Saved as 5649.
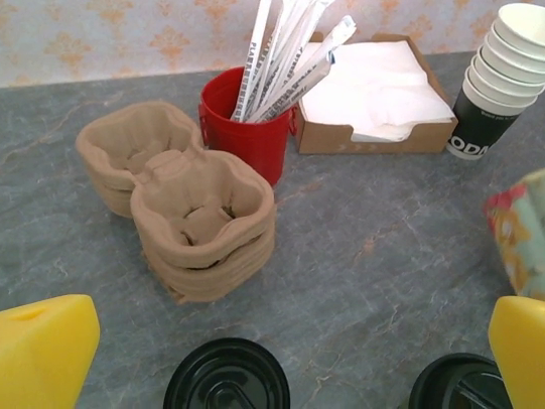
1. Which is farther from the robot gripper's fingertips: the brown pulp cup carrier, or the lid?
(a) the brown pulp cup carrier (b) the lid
a
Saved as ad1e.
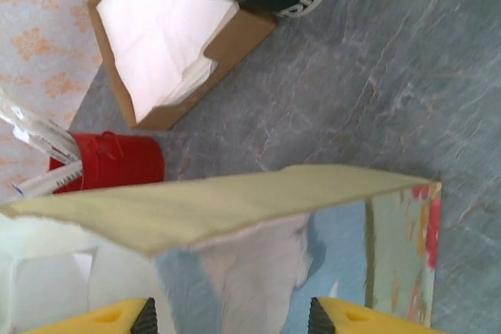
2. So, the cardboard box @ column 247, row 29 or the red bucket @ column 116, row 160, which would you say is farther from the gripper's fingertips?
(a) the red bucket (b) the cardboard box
a
